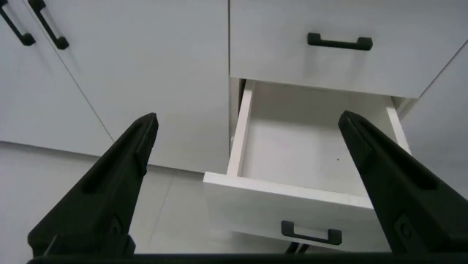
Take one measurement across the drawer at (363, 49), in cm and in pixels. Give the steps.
Actual span: about 37.1 cm
Edge pixels: (230, 49), (458, 49)
Span in the image = 458 - 230 = 228 px
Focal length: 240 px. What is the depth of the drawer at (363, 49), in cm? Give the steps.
Depth = focal length * actual span / span in the image = 240 * 37.1 / 228 = 39.1 cm
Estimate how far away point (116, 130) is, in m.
0.699
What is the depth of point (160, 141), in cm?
69.9
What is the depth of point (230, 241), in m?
0.768
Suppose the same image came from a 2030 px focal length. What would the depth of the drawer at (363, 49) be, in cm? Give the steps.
Depth = focal length * actual span / span in the image = 2030 * 37.1 / 228 = 330.3 cm
